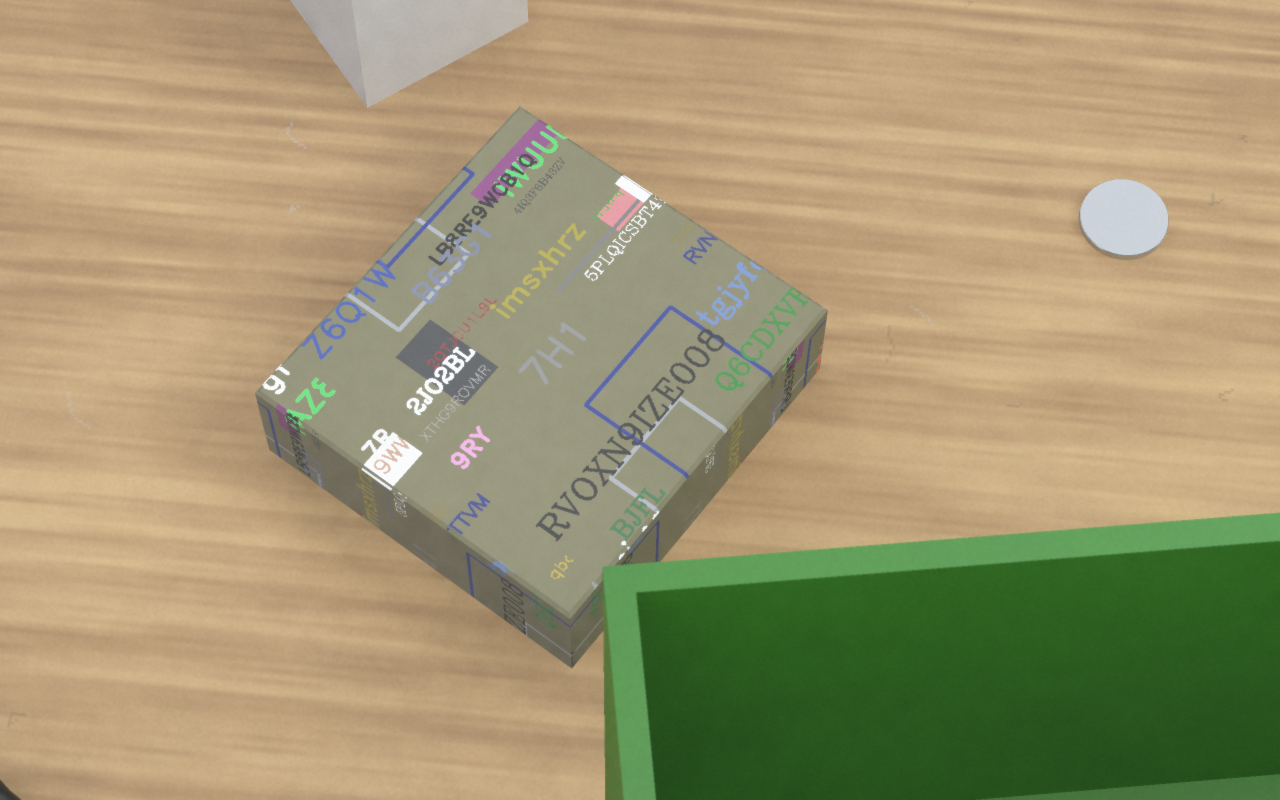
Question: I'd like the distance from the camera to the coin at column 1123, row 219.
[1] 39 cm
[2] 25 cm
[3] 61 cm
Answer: 3

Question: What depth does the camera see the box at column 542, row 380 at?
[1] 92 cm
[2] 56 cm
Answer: 2

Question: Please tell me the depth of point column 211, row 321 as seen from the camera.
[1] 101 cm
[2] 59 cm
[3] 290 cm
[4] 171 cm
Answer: 2

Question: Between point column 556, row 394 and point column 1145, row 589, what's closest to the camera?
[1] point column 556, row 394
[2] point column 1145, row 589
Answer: 2

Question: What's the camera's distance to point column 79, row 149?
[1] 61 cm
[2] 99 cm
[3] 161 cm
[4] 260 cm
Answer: 1

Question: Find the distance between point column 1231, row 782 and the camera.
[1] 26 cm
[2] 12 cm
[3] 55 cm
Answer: 3

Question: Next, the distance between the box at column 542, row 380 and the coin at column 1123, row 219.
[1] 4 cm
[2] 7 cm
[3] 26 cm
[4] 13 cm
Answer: 4

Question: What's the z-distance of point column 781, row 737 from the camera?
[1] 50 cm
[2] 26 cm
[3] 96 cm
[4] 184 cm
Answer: 1

